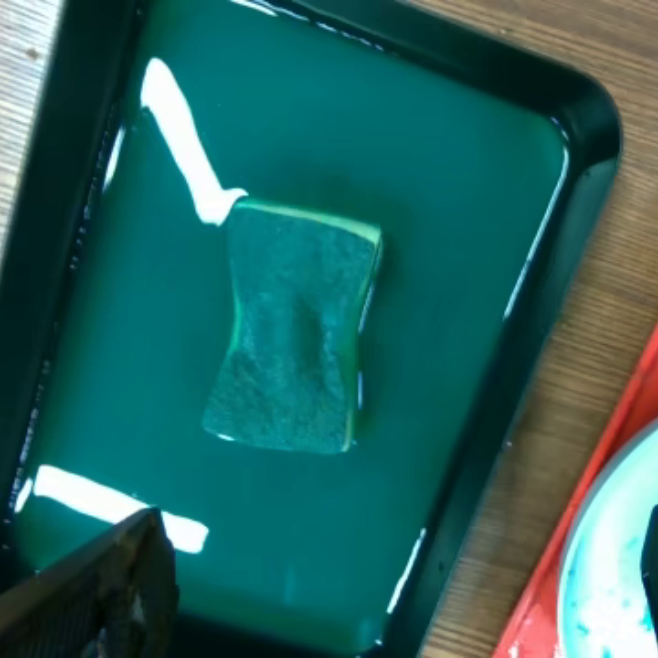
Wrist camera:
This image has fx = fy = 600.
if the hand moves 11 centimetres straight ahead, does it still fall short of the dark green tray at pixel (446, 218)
yes

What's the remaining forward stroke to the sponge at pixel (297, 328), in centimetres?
12.8 centimetres.

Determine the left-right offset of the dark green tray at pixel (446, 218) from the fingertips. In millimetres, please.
Looks like 15 millimetres right.

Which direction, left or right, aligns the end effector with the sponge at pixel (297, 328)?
The sponge at pixel (297, 328)? left.

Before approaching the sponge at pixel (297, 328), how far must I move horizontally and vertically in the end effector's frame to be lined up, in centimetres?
It's 4.2 centimetres left and 2.4 centimetres down.

